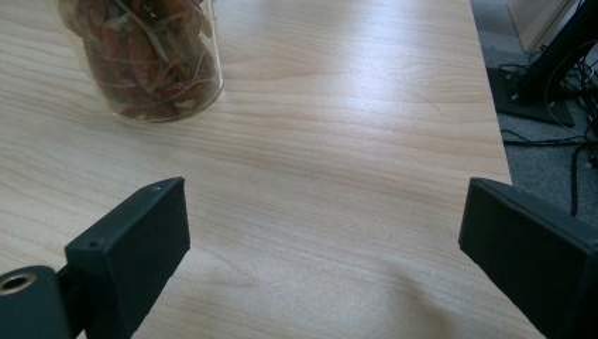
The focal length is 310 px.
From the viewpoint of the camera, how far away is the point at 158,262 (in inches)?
2.85

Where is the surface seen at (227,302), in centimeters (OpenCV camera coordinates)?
(-2.4, 4.5, 10.4)

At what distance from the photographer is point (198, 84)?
14.9cm

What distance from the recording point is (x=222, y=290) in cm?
10.6

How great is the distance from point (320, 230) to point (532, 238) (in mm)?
70

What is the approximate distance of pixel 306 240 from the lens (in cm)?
11.9

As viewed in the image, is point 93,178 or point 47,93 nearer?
point 93,178

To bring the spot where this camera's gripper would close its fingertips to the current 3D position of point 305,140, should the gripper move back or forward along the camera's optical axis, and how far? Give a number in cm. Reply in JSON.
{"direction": "forward", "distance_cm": 3.9}

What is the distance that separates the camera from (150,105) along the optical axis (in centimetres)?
14.4

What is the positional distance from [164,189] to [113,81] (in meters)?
0.087

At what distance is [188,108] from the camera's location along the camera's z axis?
154mm

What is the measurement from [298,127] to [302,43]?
81 mm

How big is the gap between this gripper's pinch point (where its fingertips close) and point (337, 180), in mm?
27

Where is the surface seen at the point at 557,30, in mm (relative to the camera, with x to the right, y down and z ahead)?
(1178, -629, 1384)

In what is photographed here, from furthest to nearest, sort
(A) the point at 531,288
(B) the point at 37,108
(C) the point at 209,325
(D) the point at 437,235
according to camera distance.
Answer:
(B) the point at 37,108, (D) the point at 437,235, (C) the point at 209,325, (A) the point at 531,288

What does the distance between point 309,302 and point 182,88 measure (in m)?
0.110

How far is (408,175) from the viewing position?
14.2 centimetres

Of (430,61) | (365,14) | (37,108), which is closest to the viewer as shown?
(37,108)

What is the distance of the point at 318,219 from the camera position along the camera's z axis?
0.411 feet

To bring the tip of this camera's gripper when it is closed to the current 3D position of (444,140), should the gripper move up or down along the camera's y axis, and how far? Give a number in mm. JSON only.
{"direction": "up", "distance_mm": 21}

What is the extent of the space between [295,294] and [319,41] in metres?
0.166

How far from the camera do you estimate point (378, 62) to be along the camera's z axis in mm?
198

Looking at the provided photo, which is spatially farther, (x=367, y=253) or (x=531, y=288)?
(x=367, y=253)

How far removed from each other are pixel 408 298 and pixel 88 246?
98mm

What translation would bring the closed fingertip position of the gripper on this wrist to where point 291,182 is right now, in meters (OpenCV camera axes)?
(-0.012, 0.000, 0.023)

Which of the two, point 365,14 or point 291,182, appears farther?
point 365,14

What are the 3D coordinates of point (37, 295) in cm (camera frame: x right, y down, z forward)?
(-4.2, 2.0, 4.9)
